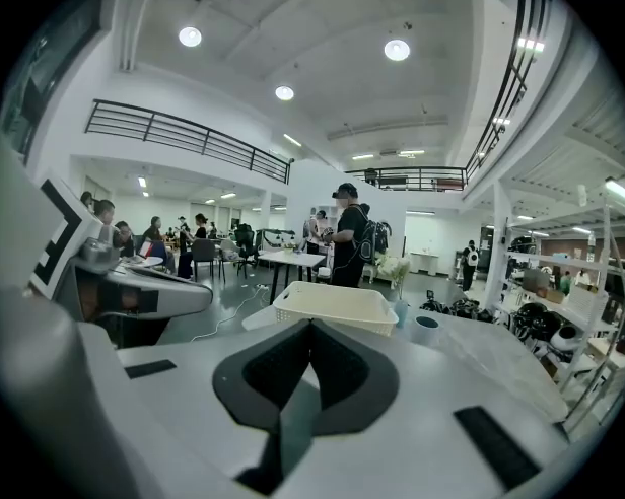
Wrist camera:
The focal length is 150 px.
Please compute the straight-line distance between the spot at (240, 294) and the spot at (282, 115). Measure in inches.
About 214.0 in.
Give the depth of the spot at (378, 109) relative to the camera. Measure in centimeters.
Depth: 354.9 cm.
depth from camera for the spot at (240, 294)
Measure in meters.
Looks like 2.303 m.
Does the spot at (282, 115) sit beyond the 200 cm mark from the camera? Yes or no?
Yes
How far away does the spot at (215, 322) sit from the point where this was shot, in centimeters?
The depth is 153.5 cm.
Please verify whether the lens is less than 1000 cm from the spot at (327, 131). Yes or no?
Yes
